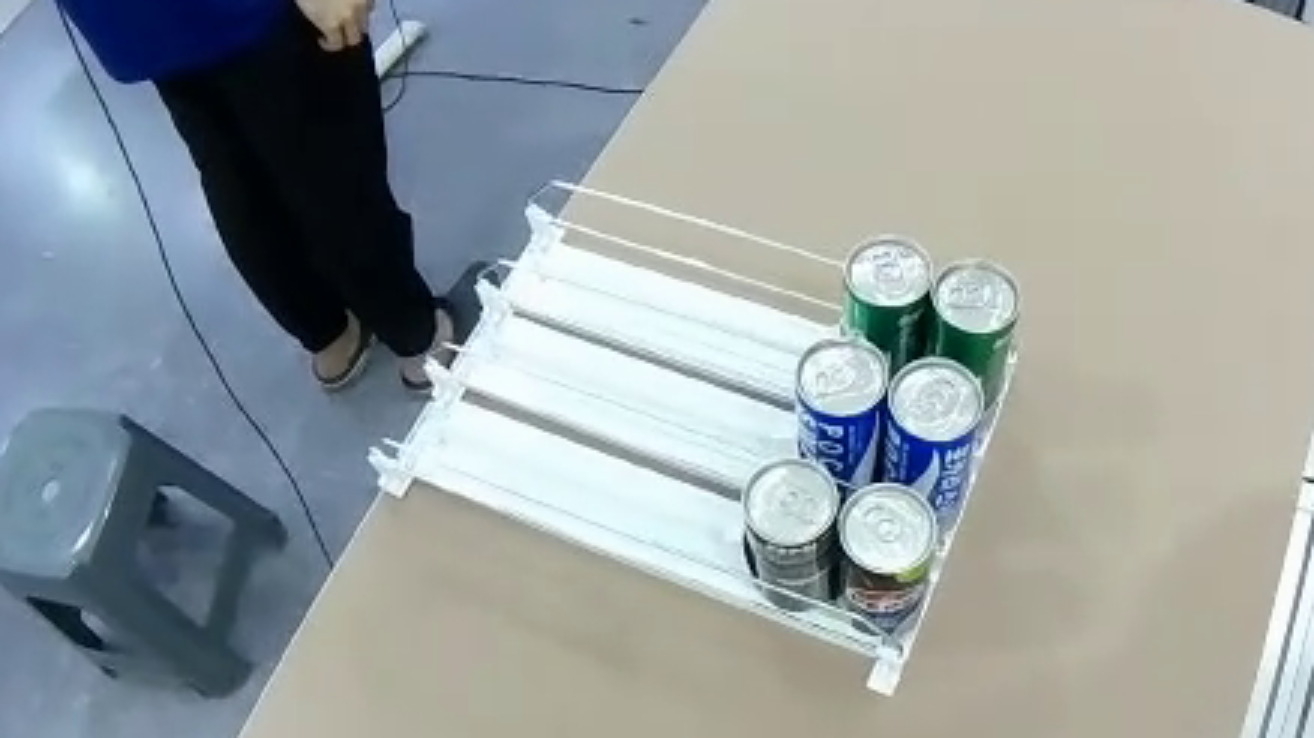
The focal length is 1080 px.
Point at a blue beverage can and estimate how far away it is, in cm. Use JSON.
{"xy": [841, 370], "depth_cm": 58.6}
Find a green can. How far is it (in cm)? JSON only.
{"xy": [889, 271], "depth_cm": 61.3}
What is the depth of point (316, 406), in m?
1.843
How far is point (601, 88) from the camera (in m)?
2.152
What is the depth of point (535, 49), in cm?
222.3
